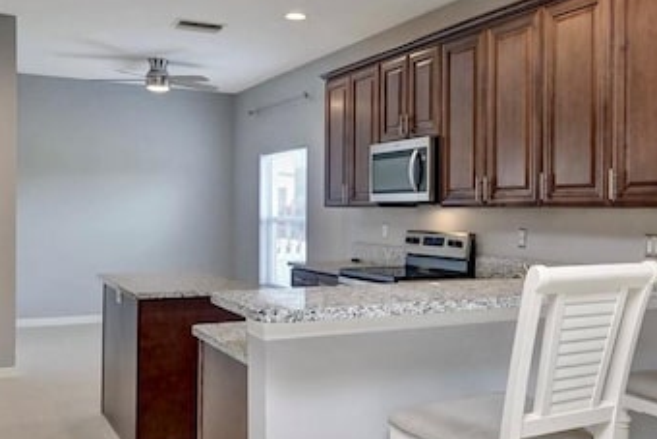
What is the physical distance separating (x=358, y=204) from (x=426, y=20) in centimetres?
140

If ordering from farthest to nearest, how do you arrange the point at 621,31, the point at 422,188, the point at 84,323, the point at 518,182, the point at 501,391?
the point at 84,323
the point at 422,188
the point at 518,182
the point at 621,31
the point at 501,391

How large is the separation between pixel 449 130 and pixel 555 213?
2.53 ft

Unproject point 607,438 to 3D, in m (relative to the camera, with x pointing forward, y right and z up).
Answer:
(1.70, 0.68, -0.53)

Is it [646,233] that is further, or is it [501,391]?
[646,233]

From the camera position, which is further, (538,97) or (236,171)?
(236,171)

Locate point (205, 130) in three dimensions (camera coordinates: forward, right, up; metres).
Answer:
(8.44, -1.48, 1.08)

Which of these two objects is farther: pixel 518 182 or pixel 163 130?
pixel 163 130

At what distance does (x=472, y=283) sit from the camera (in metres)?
2.22

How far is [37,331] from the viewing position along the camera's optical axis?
7.33 meters

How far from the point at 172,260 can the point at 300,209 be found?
2.03m

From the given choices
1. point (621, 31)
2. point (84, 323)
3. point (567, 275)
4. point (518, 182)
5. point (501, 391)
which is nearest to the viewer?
point (567, 275)

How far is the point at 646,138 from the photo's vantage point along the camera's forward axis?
2.78 metres

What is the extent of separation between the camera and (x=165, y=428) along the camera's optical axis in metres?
3.67

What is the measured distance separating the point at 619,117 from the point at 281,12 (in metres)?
2.69

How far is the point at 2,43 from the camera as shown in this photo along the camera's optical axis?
16.8ft

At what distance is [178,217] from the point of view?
27.3 feet

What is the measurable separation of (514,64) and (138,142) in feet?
18.3

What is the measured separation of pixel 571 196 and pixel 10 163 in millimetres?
4086

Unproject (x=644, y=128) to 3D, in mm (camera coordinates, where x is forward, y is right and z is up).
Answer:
(2792, 1293, 372)

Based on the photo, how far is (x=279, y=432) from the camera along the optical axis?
187 centimetres

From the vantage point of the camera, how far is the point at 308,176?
675 centimetres

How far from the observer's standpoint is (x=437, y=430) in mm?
1762
